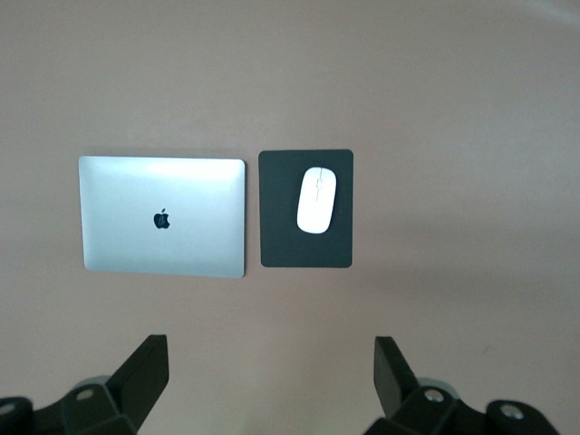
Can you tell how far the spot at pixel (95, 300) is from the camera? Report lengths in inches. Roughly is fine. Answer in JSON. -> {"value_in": 26}
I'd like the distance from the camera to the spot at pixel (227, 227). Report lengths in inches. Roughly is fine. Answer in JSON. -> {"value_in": 25}
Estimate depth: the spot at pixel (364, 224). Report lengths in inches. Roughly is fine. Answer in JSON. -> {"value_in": 24}
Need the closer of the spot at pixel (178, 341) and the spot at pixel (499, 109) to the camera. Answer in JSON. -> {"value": "spot at pixel (499, 109)"}
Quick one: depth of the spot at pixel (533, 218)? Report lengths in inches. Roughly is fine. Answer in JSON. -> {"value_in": 24}
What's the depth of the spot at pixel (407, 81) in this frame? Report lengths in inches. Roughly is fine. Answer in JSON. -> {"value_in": 23}
